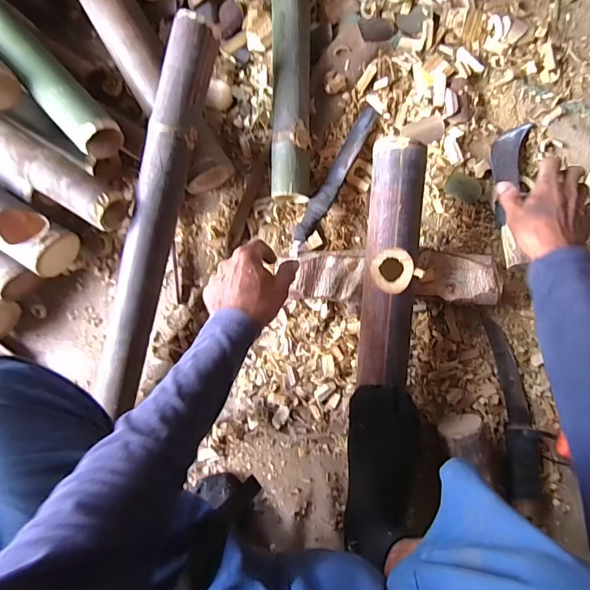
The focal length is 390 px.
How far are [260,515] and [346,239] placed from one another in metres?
0.450

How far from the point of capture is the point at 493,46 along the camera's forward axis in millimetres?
580

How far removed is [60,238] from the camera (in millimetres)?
603

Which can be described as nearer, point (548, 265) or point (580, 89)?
point (548, 265)

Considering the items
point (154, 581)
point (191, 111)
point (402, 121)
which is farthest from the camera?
point (402, 121)

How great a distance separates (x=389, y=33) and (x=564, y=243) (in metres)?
0.416

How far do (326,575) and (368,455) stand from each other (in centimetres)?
13.9

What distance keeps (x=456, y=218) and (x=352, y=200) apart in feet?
0.542

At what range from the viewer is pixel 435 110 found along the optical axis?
0.585 m

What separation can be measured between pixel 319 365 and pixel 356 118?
0.396 meters

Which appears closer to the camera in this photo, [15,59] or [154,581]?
[154,581]

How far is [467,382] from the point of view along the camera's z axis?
591mm

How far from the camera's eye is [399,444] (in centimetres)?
48.9

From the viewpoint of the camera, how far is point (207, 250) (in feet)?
2.156

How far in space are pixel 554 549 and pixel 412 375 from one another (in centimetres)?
41.0

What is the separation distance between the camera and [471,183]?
22.55 inches

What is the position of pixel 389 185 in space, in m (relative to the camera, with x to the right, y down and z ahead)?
(0.127, -0.144, 0.497)

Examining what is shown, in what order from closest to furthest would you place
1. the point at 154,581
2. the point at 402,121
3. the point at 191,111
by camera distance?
1. the point at 154,581
2. the point at 191,111
3. the point at 402,121

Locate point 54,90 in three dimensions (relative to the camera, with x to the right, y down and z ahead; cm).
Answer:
(-32.1, -28.0, 56.6)

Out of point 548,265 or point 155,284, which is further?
point 155,284

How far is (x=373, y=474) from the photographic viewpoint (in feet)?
1.555

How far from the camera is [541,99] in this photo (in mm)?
567

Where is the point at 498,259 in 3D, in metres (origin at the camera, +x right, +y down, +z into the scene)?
(0.319, -0.056, 0.579)
